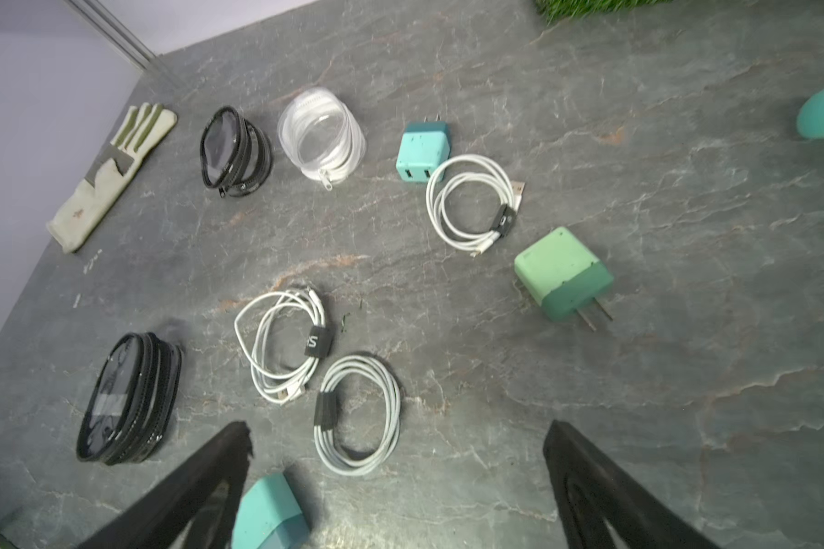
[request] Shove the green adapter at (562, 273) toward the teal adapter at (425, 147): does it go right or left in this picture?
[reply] left
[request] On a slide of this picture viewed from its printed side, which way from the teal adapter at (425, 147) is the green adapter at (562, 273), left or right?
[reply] right
